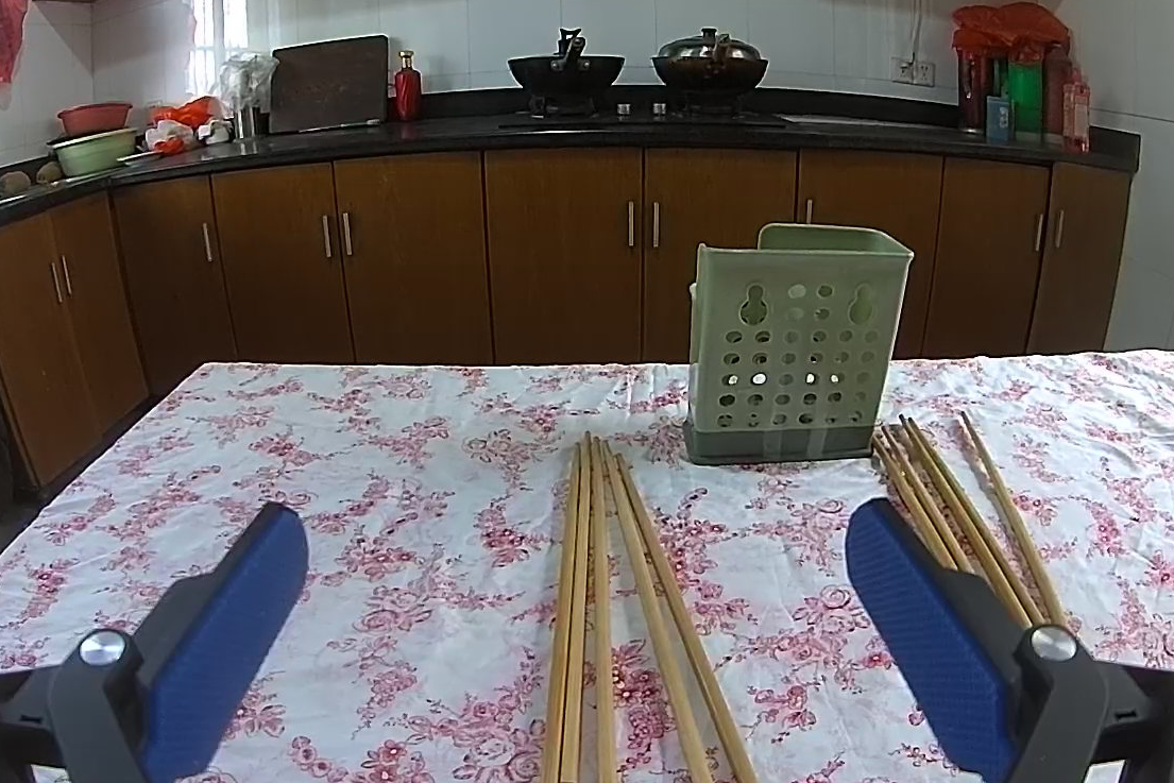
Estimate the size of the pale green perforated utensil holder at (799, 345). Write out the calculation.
Real size ~ 15.7 cm
Edges: (793, 462), (806, 223)
Size in the image = sqrt((806 - 793)**2 + (462 - 223)**2) = 239 px
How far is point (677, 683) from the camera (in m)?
0.24
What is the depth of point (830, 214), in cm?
151.5
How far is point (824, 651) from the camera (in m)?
0.25
